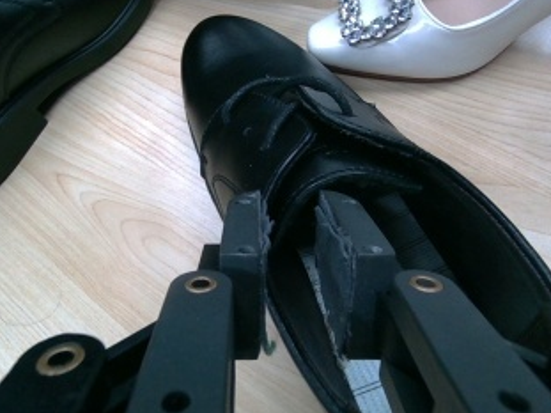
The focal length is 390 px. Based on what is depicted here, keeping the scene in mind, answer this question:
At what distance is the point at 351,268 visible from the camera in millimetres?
78

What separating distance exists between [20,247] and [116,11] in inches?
7.92

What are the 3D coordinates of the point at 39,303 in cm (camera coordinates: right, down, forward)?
(-14.6, 6.0, 23.1)

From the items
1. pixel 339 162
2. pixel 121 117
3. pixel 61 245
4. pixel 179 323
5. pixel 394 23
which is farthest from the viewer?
pixel 121 117

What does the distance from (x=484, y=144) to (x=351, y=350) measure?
182 millimetres

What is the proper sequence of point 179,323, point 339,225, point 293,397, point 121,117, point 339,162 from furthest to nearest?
point 121,117 > point 293,397 > point 339,162 > point 339,225 > point 179,323

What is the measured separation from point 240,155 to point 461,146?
0.137 metres

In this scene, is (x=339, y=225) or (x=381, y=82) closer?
(x=339, y=225)

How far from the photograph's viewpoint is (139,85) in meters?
0.299

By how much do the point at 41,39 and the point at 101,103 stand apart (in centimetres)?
5.8

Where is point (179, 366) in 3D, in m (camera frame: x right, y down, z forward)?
(-0.014, 0.023, 0.054)

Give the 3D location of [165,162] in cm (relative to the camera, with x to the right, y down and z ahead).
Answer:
(-7.5, -3.0, 25.9)

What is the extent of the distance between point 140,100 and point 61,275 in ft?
0.461

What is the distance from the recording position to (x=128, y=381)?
2.51 inches

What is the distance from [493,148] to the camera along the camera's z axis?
0.216 meters

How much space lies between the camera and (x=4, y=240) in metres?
0.259

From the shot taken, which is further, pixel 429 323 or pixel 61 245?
pixel 61 245

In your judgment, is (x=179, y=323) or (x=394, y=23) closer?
(x=179, y=323)

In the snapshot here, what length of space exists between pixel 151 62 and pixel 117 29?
0.141 ft

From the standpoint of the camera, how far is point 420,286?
0.240 ft

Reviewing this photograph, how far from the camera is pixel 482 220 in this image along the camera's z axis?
0.118 m

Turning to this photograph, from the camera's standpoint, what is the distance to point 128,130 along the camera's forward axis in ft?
0.918

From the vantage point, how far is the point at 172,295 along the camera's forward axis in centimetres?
6.9
